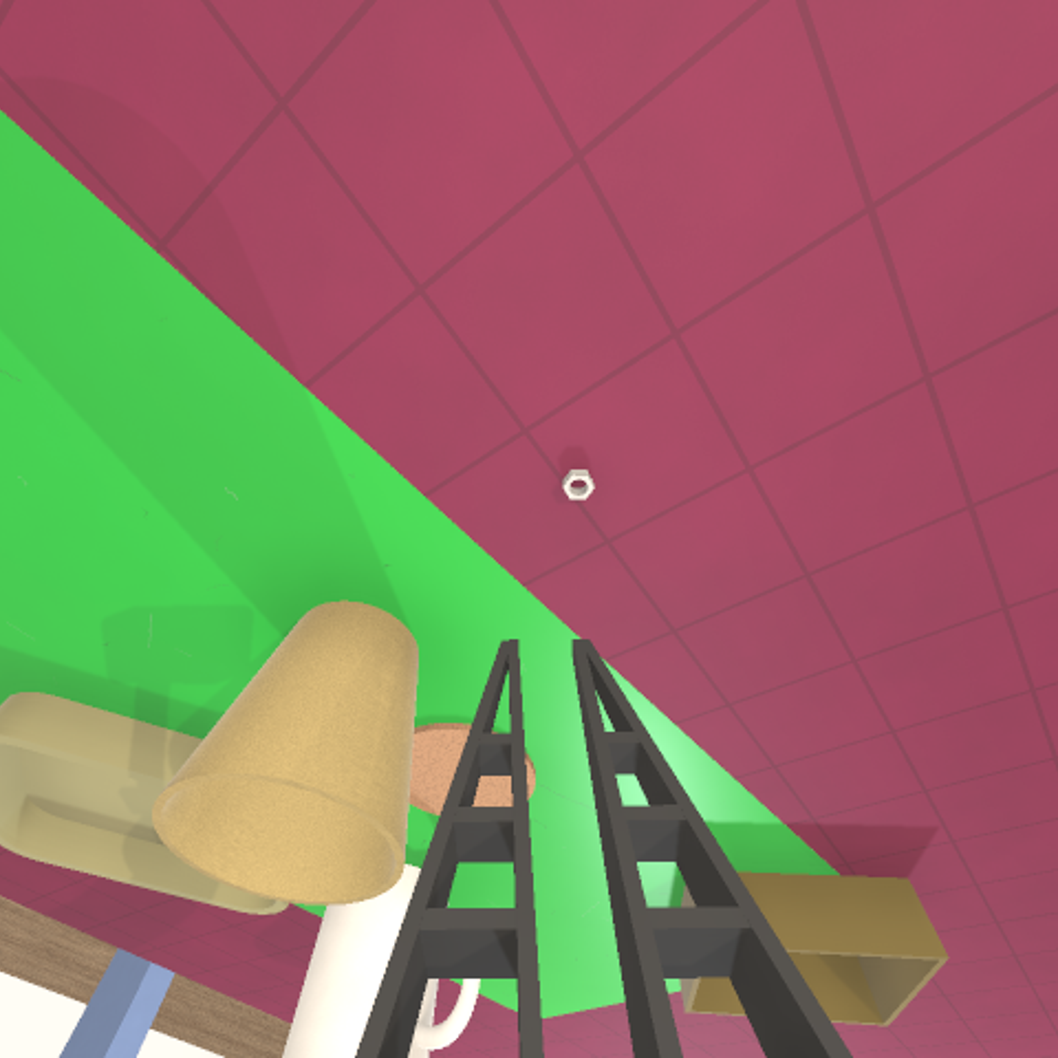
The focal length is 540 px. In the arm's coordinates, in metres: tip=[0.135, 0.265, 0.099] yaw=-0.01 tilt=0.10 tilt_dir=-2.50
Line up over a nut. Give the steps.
Nut: pixel (578, 477)
Spot straight below the gripper: (544, 475)
Error right in the picture ≈ 0.012 m
Error up in the picture ≈ 0.002 m
Picture right, in the arm's axes = (cos(yaw), sin(yaw)) = (cos(-0.01), sin(-0.01)) = (1.000, -0.010)
Picture up, in the arm's axes = (-sin(yaw), cos(yaw)) = (0.010, 1.000)
Move = error right × picture right + error up × picture up = 0.012 × (1.000, -0.010) + 0.002 × (0.010, 1.000) = (0.012, 0.002) m
Target = tip + move = (0.135, 0.265) + (0.012, 0.002) = (0.147, 0.267) m
Length of the move = √(0.012² + 0.002²) = 0.012 m
Lined up before moving (within 0.02 m)? 0.012 < 0.02, so yes
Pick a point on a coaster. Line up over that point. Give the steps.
Coaster: pixel (439, 765)
Spot straight below the gripper: (544, 475)
Error right in the picture ≈ -0.051 m
Error up in the picture ≈ -0.177 m
Picture right, in the arm's axes = (cos(yaw), sin(yaw)) = (cos(-0.01), sin(-0.01)) = (1.000, -0.010)
Picture up, in the arm's axes = (-sin(yaw), cos(yaw)) = (0.010, 1.000)
Move = error right × picture right + error up × picture up = -0.051 × (1.000, -0.010) + (-0.177) × (0.010, 1.000) = (-0.053, -0.176) m
Target = tip + move = (0.135, 0.265) + (-0.053, -0.176) = (0.082, 0.089) m
Length of the move = √((-0.053)² + (-0.176)²) = 0.184 m
Lined up before moving (within 0.02 m)? 0.184 ≥ 0.02, so no
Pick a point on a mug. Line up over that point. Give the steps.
Mug: pixel (358, 975)
Spot straight below the gripper: (544, 475)
Error right in the picture ≈ -0.099 m
Error up in the picture ≈ -0.295 m
Picture right, in the arm's axes = (cos(yaw), sin(yaw)) = (cos(-0.01), sin(-0.01)) = (1.000, -0.010)
Picture up, in the arm's axes = (-sin(yaw), cos(yaw)) = (0.010, 1.000)
Move = error right × picture right + error up × picture up = -0.099 × (1.000, -0.010) + (-0.295) × (0.010, 1.000) = (-0.102, -0.294) m
Target = tip + move = (0.135, 0.265) + (-0.102, -0.294) = (0.033, -0.029) m
Length of the move = √((-0.102)² + (-0.294)²) = 0.311 m
Lined up before moving (within 0.02 m)? 0.311 ≥ 0.02, so no
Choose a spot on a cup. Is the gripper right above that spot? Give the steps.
Cup: pixel (320, 743)
Spot straight below the gripper: (544, 475)
Error right in the picture ≈ -0.068 m
Error up in the picture ≈ -0.057 m
Picture right, in the arm's axes = (cos(yaw), sin(yaw)) = (cos(-0.01), sin(-0.01)) = (1.000, -0.010)
Picture up, in the arm's axes = (-sin(yaw), cos(yaw)) = (0.010, 1.000)
Move = error right × picture right + error up × picture up = -0.068 × (1.000, -0.010) + (-0.057) × (0.010, 1.000) = (-0.069, -0.056) m
Target = tip + move = (0.135, 0.265) + (-0.069, -0.056) = (0.066, 0.209) m
Length of the move = √((-0.069)² + (-0.056)²) = 0.089 m
Lined up (within 0.02 m)? 0.089 ≥ 0.02, so no
